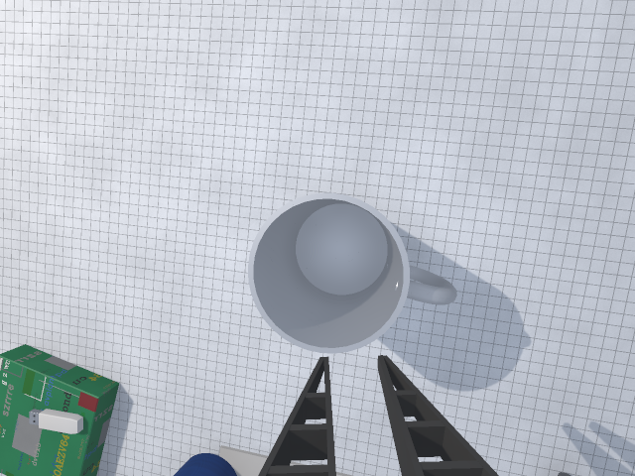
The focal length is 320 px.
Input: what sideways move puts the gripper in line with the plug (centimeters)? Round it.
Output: 25 centimetres left.
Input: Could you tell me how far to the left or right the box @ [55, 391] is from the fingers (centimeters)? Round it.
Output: 26 centimetres left.
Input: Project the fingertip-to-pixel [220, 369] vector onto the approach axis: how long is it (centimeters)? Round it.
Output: 16 centimetres.
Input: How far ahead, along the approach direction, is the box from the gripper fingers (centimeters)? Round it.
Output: 15 centimetres.
